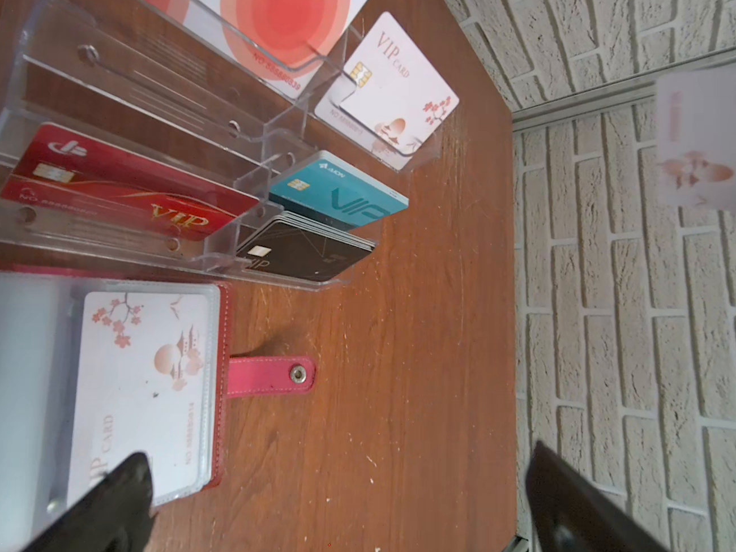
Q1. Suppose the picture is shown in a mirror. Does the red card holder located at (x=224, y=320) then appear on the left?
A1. No.

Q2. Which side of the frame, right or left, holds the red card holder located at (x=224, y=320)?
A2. Left.

